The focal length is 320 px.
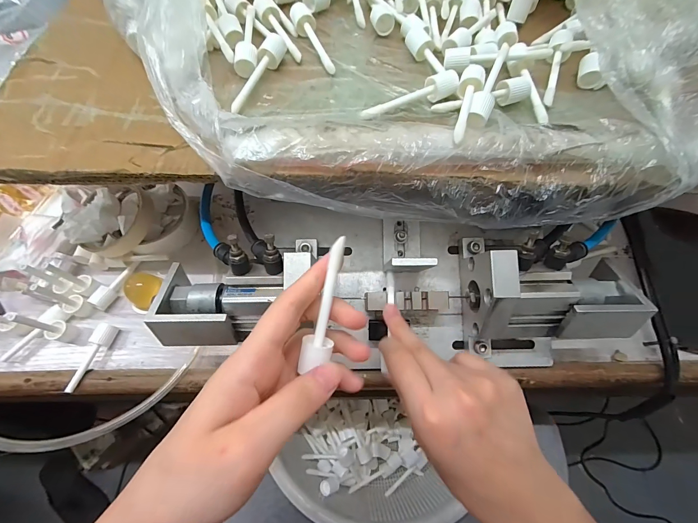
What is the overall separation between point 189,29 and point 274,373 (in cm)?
26.5

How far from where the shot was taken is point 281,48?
270 mm

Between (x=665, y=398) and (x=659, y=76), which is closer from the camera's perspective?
(x=659, y=76)

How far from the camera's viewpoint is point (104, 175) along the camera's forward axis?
0.234 meters

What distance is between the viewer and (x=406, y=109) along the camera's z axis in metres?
0.251

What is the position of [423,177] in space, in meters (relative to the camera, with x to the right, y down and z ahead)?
(0.051, -0.057, 0.216)

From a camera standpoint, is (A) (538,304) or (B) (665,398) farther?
(B) (665,398)

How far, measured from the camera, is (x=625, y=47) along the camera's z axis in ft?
0.727

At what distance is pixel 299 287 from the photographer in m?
0.175

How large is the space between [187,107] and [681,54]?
33.1 cm

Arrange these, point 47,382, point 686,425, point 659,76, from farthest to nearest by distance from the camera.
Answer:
point 686,425
point 47,382
point 659,76

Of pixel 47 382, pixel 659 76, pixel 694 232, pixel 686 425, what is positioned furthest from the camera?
pixel 686 425

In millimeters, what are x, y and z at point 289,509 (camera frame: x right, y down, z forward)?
(-73, 306, 390)

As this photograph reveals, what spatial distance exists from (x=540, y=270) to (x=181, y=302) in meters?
0.289

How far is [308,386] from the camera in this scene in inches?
6.14

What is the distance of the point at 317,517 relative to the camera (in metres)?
0.396

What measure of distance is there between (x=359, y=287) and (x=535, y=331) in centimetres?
15.4

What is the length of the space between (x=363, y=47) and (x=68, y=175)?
262mm

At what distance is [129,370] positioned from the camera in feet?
1.018

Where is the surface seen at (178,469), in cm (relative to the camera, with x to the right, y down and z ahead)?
(-6.8, 8.3, 12.6)

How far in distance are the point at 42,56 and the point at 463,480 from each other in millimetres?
478

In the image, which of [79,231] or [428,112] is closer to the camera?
[428,112]

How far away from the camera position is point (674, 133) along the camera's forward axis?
205mm
